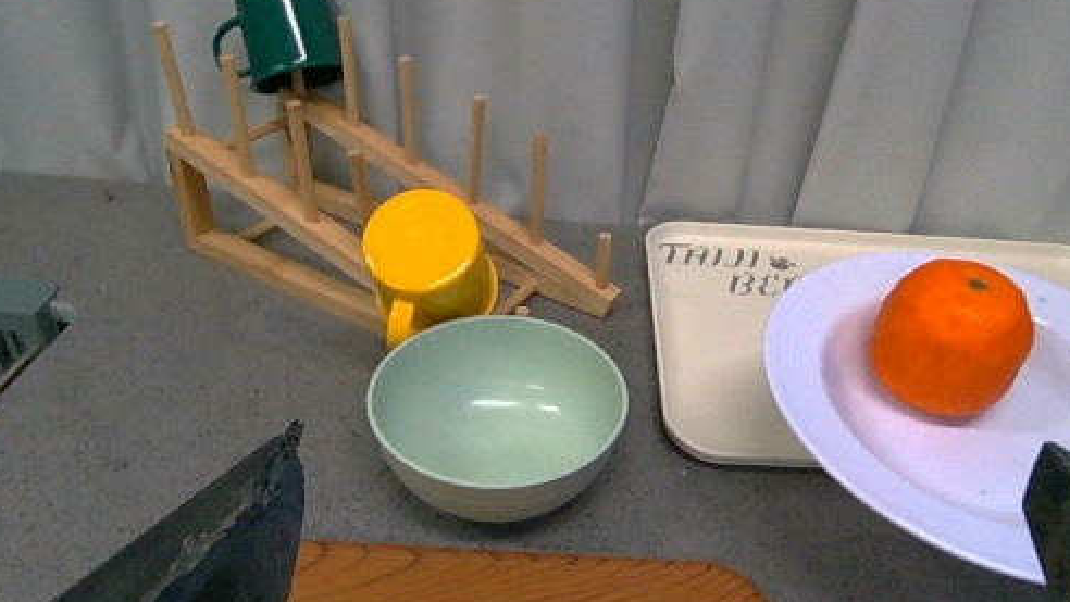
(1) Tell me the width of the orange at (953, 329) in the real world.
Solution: 7.6 cm.
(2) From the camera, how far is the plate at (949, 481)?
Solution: 45.4 cm.
